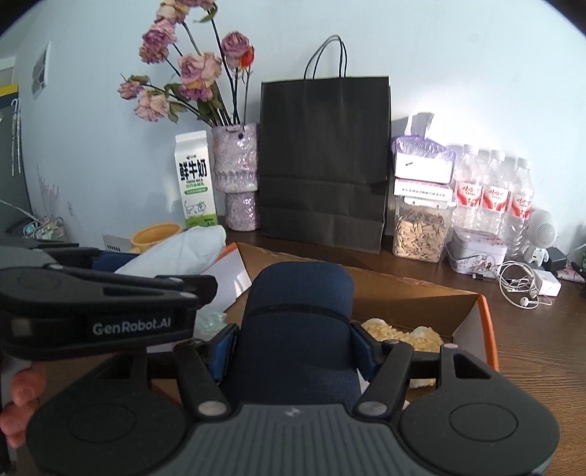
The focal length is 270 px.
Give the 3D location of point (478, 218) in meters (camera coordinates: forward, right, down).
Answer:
(0.452, 0.371, -0.093)

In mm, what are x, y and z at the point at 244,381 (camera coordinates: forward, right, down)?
(101, -19, 46)

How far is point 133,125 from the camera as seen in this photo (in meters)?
0.744

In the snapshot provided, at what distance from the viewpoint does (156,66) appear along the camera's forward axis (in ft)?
1.987

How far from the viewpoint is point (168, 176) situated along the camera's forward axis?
0.779 metres

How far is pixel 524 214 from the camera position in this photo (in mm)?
397

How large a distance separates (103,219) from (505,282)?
4.800ft

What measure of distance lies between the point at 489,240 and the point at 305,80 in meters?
0.453

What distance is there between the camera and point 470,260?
1.342 feet

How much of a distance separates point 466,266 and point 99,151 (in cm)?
131.6

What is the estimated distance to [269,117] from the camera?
0.475 metres

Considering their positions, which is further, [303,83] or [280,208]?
[280,208]

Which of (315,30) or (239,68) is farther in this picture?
(315,30)

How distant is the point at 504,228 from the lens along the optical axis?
43.4 centimetres

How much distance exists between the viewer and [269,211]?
56.3 cm

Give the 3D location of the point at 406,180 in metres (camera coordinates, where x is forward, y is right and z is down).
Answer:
(0.399, 0.182, -0.135)

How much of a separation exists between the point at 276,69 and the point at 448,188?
0.447 meters

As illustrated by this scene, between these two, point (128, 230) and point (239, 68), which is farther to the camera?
point (128, 230)

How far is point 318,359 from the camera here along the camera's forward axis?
0.355 ft

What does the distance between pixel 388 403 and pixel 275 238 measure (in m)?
0.532

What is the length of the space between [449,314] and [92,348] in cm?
32.4

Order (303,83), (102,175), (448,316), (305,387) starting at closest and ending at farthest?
(305,387)
(448,316)
(303,83)
(102,175)

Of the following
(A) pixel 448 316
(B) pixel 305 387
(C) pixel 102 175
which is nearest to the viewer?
(B) pixel 305 387
